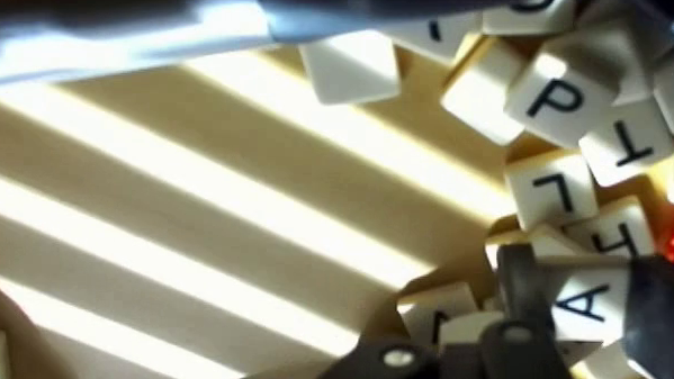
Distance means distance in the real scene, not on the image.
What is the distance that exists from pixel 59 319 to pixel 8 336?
0.015 meters

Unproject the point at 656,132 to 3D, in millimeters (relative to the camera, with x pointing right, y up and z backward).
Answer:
(70, 13, -173)

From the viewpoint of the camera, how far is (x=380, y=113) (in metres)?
0.182

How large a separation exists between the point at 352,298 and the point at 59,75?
0.096 meters

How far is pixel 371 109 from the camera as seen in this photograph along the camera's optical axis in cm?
18.1

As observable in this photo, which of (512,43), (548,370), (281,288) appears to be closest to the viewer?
(548,370)

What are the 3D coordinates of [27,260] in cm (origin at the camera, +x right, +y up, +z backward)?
(-7.4, -1.7, -21.0)

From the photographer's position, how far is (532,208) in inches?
7.33

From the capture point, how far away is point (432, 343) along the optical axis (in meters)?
0.210

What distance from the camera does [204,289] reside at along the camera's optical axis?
0.212 metres

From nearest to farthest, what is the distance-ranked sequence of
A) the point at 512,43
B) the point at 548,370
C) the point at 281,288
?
1. the point at 548,370
2. the point at 512,43
3. the point at 281,288

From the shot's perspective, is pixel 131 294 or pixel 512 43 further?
pixel 131 294

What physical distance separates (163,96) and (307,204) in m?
0.040

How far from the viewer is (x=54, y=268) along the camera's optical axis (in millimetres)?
211

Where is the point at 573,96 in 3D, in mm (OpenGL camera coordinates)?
(48, 19, -164)

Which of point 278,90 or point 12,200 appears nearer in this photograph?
point 278,90

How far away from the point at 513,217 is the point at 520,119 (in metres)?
0.032

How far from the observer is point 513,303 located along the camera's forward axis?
0.147 meters

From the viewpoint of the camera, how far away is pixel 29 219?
0.203m

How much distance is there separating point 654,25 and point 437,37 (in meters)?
0.044

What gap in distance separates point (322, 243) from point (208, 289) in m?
0.032

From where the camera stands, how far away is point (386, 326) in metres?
0.216

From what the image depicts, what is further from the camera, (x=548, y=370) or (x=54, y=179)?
(x=54, y=179)
